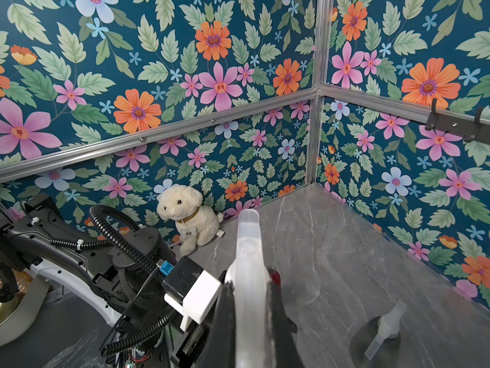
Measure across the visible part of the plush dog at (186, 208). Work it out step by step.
Physical size ≈ 22.2 cm
Edges: (173, 185), (207, 242)
Apparent size = √((207 − 173)² + (242 − 185)²) = 66 px
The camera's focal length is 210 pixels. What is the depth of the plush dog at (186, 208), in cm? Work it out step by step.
Distance from the camera = focal length × physical size / apparent size = 210 × 22.2 / 66 = 70.6 cm
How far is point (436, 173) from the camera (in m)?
0.53
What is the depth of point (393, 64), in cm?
54.7
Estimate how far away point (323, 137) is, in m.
0.85
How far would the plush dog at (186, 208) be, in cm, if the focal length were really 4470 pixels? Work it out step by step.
Distance from the camera = focal length × physical size / apparent size = 4470 × 22.2 / 66 = 1503.5 cm
